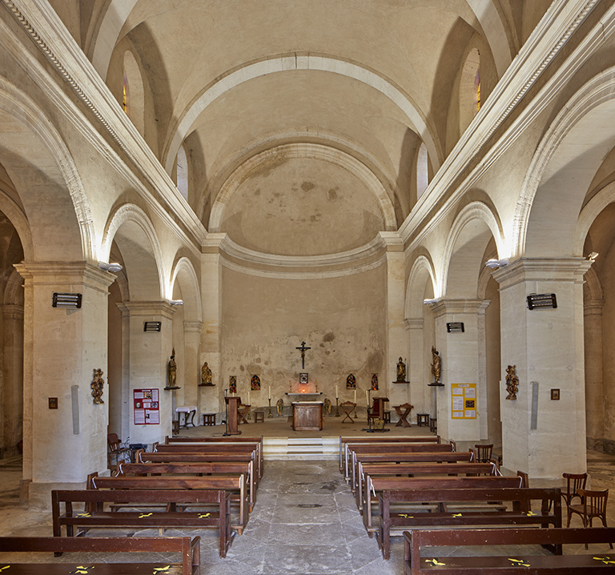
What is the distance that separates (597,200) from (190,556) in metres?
10.2

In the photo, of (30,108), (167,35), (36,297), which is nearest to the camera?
(30,108)

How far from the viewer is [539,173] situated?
870 cm

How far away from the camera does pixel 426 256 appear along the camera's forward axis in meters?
16.1

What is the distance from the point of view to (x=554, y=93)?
8.22 metres

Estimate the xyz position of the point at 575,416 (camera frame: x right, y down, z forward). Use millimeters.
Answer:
(4321, 2086, 9219)

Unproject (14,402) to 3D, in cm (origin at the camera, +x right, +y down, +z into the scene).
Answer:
(-789, 310, 1541)

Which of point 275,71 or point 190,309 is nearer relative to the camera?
point 275,71

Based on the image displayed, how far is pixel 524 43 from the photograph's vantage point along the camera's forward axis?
352 inches

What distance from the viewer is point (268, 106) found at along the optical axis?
17984mm

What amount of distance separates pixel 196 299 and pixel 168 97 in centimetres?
697

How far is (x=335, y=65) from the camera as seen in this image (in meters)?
15.5

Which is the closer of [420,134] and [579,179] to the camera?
[579,179]

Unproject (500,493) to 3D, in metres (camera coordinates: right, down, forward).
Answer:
(2.33, 2.50, 6.93)

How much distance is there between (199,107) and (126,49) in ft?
9.88

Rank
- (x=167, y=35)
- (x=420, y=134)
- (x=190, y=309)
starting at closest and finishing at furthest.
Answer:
(x=167, y=35) < (x=420, y=134) < (x=190, y=309)

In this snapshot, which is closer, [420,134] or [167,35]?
[167,35]

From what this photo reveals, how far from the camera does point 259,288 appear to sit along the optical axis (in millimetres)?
22156

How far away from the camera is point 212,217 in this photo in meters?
19.6

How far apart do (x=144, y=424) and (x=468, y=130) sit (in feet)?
32.0

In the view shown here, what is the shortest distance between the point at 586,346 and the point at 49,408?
43.4 ft

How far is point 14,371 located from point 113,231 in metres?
7.26

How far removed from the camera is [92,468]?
378 inches
